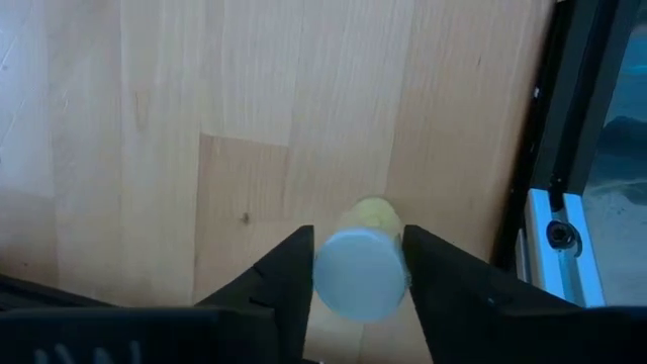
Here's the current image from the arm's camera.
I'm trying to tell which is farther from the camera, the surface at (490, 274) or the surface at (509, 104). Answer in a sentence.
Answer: Of the surface at (490, 274) and the surface at (509, 104), the more remote from the camera is the surface at (509, 104).
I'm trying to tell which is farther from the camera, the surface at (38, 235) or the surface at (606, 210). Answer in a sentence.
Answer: Of the surface at (38, 235) and the surface at (606, 210), the more remote from the camera is the surface at (38, 235).
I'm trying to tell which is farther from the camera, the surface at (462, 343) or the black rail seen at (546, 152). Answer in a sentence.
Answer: Of the surface at (462, 343) and the black rail seen at (546, 152), the more remote from the camera is the black rail seen at (546, 152).
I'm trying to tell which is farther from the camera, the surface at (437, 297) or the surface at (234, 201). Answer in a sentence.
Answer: Of the surface at (437, 297) and the surface at (234, 201), the more remote from the camera is the surface at (234, 201).
